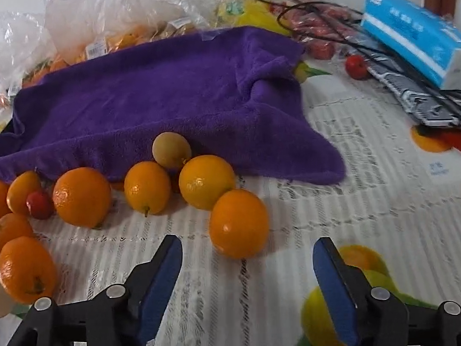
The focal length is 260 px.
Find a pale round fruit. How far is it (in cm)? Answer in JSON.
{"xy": [172, 150], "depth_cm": 15.7}
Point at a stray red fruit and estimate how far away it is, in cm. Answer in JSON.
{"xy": [40, 206], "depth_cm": 15.7}
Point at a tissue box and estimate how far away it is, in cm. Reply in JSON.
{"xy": [438, 50], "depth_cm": 19.0}
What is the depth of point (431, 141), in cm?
17.4
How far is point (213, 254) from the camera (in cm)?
14.1
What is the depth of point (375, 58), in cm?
25.1
